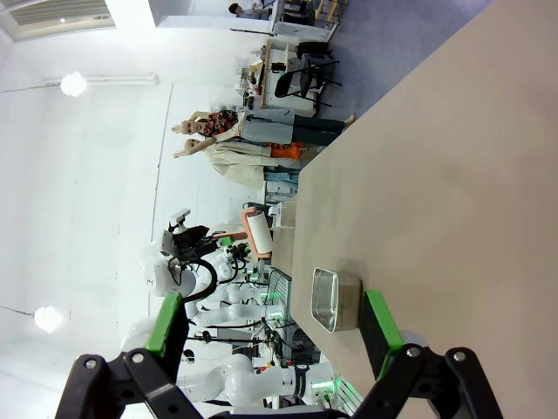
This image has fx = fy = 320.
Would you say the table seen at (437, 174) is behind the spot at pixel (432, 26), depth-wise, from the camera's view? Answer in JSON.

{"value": false}

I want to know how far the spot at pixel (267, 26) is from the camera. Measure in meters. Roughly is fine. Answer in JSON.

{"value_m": 3.40}

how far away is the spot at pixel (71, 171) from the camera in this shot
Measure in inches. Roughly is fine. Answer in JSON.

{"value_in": 145}

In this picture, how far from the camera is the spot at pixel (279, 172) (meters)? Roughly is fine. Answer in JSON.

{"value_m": 3.51}

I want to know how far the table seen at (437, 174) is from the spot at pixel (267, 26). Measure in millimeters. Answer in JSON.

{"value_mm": 3776}

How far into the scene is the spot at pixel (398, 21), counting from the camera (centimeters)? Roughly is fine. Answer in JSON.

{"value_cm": 202}

